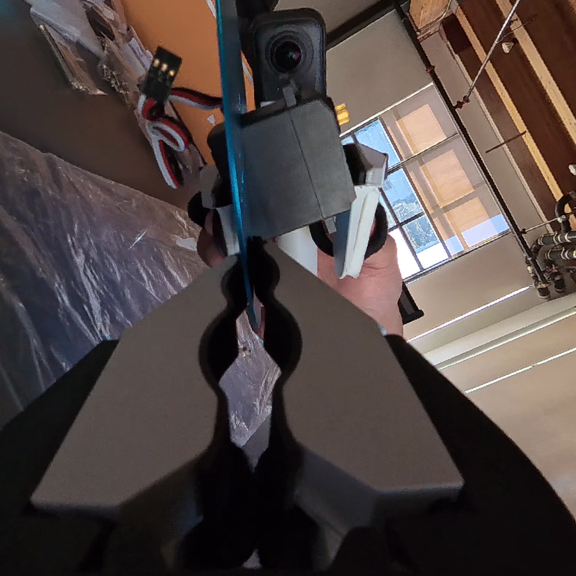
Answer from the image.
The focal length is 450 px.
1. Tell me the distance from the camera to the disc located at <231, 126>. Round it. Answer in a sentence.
The z-distance from the camera to the disc located at <231, 126> is 11 centimeters.
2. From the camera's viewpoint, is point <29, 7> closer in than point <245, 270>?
no
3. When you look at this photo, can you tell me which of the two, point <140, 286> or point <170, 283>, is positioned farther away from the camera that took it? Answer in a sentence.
Comparing how far point <140, 286> and point <170, 283> are from the camera, the farther is point <170, 283>.
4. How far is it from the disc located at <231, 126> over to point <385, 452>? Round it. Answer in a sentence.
The straight-line distance between the disc located at <231, 126> and point <385, 452> is 8 centimeters.
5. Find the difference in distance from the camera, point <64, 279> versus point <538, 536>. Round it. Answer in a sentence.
Seen from the camera, point <64, 279> lies further off than point <538, 536> by about 12 centimeters.
